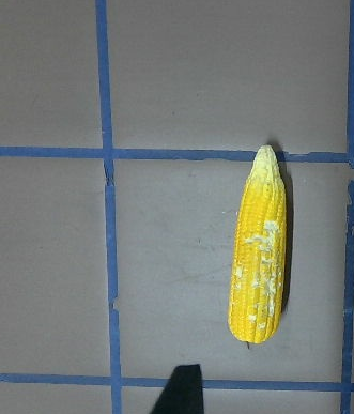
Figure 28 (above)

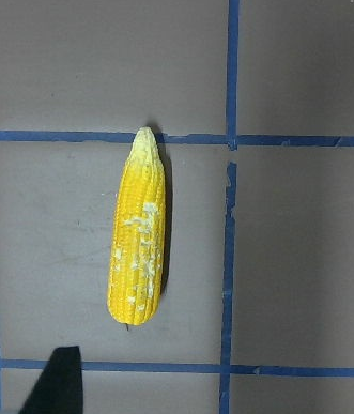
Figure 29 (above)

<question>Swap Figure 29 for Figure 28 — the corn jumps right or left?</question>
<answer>Right</answer>
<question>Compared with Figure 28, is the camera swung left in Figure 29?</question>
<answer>No</answer>
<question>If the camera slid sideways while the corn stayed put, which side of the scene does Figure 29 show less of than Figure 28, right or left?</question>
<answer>Left</answer>
